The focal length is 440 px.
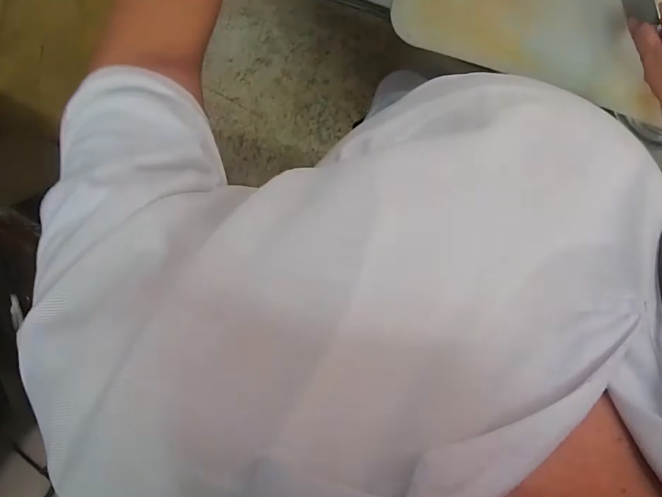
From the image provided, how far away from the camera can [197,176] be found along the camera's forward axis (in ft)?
0.697

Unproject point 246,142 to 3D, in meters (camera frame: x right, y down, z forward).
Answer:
(-0.296, -0.345, 1.444)

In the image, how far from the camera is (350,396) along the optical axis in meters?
0.140

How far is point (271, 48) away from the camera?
1261mm

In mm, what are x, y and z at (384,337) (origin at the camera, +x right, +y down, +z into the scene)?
(18, 32, 154)

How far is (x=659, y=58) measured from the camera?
0.880 feet

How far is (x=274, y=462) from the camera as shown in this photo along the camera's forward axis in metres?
0.128

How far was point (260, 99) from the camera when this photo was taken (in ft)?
4.456

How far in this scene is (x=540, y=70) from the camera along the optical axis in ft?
1.262

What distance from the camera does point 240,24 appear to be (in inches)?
49.38

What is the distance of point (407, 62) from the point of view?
1.246m
